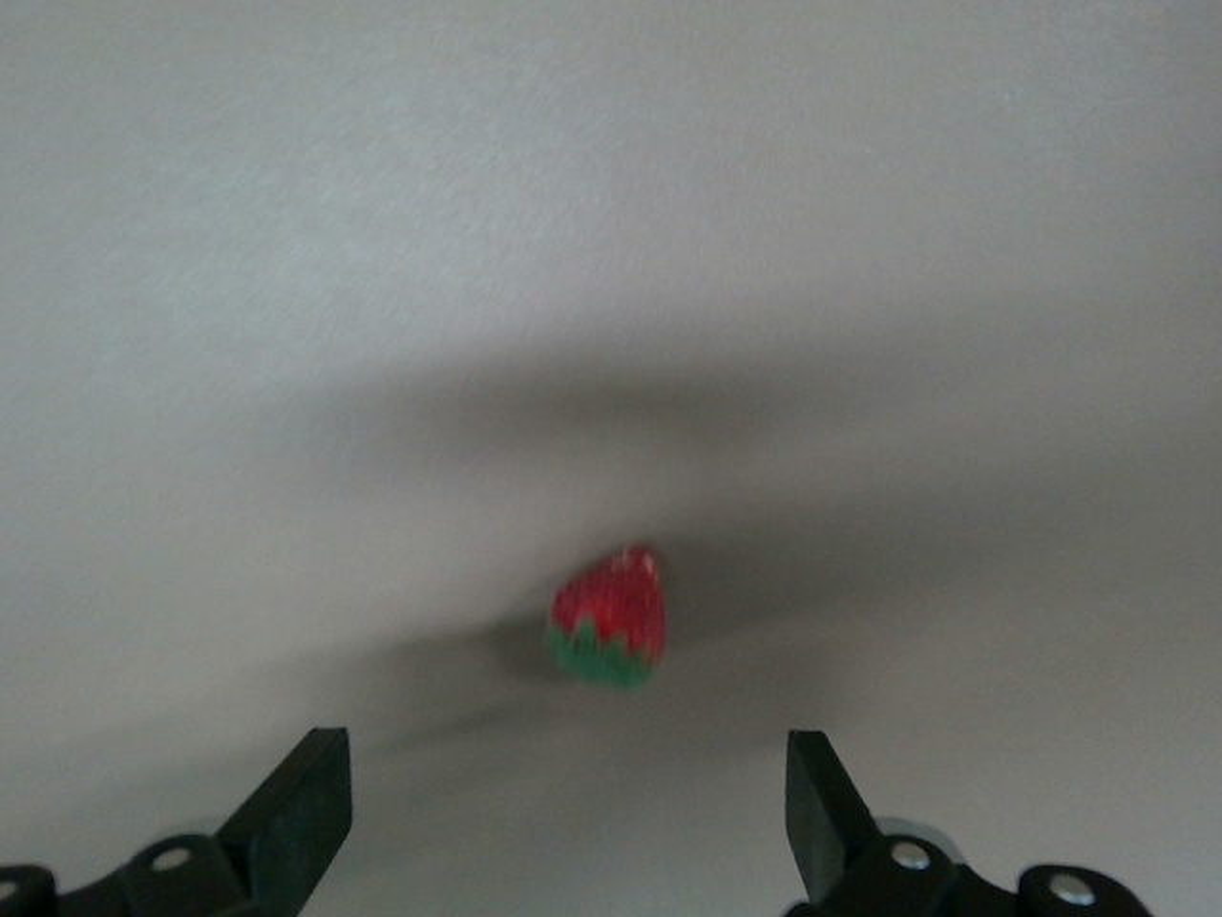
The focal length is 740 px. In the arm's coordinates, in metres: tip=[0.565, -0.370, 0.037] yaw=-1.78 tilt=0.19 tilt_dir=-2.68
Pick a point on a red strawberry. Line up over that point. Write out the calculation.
Red strawberry: pixel (608, 616)
Spot straight below the gripper: (561, 652)
Gap right in the picture ≈ 0.011 m
Gap up in the picture ≈ 0.021 m
Picture right, in the arm's axes = (cos(yaw), sin(yaw)) = (cos(-1.78), sin(-1.78)) = (-0.208, -0.978)
Picture up, in the arm's axes = (-sin(yaw), cos(yaw)) = (0.978, -0.208)
Move = gap right × picture right + gap up × picture up = 0.011 × (-0.208, -0.978) + 0.021 × (0.978, -0.208) = (0.018, -0.015) m
New position = tip + move = (0.565, -0.370) + (0.018, -0.015) = (0.583, -0.385) m
Length of the move = √(0.018² + (-0.015)²) = 0.023 m
Lined up to begin with (within 0.02 m)? 0.023 ≥ 0.02, so no
